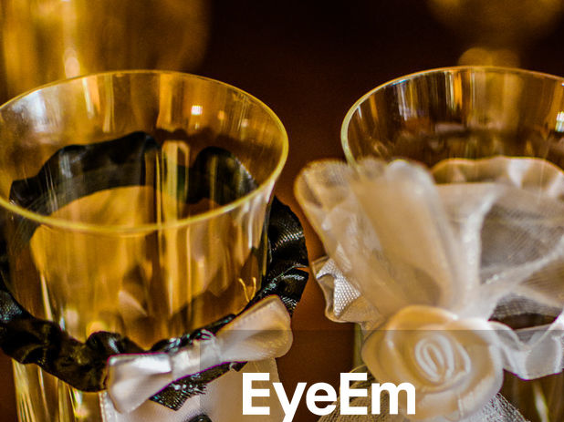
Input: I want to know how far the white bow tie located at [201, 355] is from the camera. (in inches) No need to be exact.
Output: 15 inches.
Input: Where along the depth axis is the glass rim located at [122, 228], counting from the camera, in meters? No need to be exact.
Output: 0.37 meters.
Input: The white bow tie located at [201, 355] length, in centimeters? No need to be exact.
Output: 4 centimeters.
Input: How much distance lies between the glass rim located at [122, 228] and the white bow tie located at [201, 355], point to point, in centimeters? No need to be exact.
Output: 3 centimeters.
